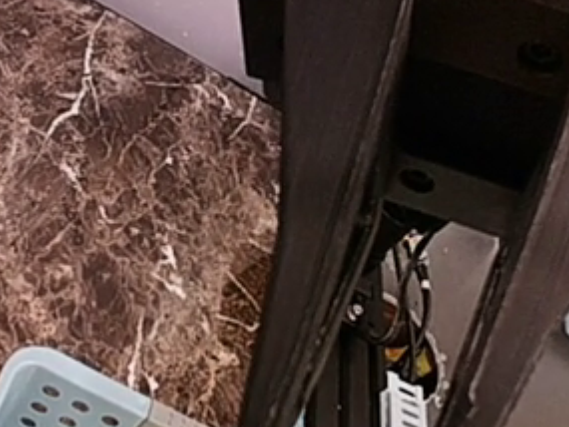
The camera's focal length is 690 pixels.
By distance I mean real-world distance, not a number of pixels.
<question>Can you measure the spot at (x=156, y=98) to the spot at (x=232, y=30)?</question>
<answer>About 175 mm</answer>
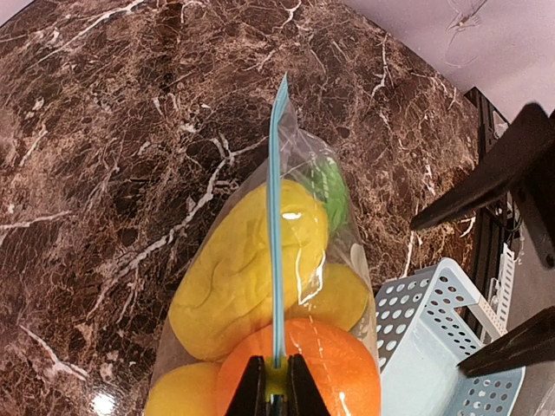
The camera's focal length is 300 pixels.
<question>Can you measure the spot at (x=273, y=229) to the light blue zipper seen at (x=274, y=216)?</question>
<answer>About 4 mm</answer>
